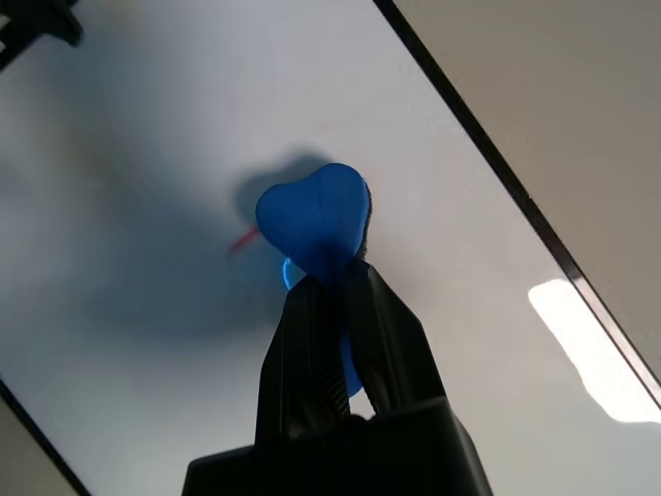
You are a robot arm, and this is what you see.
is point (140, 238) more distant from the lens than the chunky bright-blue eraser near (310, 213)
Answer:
Yes
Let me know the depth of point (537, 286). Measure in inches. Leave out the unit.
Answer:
6.0
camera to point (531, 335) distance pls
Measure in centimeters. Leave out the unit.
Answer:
15.4
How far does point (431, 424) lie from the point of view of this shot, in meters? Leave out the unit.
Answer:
0.062
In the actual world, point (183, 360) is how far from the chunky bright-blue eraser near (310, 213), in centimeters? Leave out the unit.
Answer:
8.9
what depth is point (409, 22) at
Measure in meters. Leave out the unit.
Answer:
0.138
